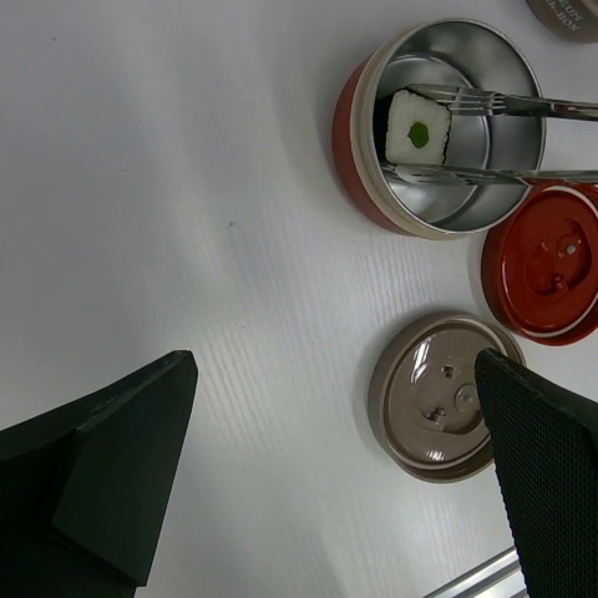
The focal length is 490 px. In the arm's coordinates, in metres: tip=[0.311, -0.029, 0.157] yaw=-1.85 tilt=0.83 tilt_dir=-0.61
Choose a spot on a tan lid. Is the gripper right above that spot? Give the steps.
Tan lid: pixel (425, 414)
Where the gripper would land: (252, 310)
Gap right in the picture ≈ 0.115 m
Gap up in the picture ≈ -0.076 m
Picture right, in the arm's axes = (cos(yaw), sin(yaw)) = (cos(-1.85), sin(-1.85)) = (-0.276, -0.961)
Picture up, in the arm's axes = (-sin(yaw), cos(yaw)) = (0.961, -0.276)
Move = gap right * picture right + gap up * picture up = 0.115 * (-0.276, -0.961) + (-0.076) * (0.961, -0.276) = (-0.105, -0.090) m
Target = tip + move = (0.311, -0.029) + (-0.105, -0.090) = (0.206, -0.119) m
Length of the move = sqrt((-0.105)^2 + (-0.090)^2) = 0.138 m
Lined up (within 0.02 m)? 0.138 >= 0.02, so no
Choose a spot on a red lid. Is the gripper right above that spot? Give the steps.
Red lid: pixel (555, 258)
Where the gripper would land: (252, 310)
Gap right in the picture ≈ 0.219 m
Gap up in the picture ≈ 0.027 m
Picture right, in the arm's axes = (cos(yaw), sin(yaw)) = (cos(-1.85), sin(-1.85)) = (-0.276, -0.961)
Picture up, in the arm's axes = (-sin(yaw), cos(yaw)) = (0.961, -0.276)
Move = gap right * picture right + gap up * picture up = 0.219 * (-0.276, -0.961) + 0.027 * (0.961, -0.276) = (-0.034, -0.218) m
Target = tip + move = (0.311, -0.029) + (-0.034, -0.218) = (0.277, -0.247) m
Length of the move = sqrt((-0.034)^2 + (-0.218)^2) = 0.221 m
Lined up (within 0.02 m)? 0.221 >= 0.02, so no
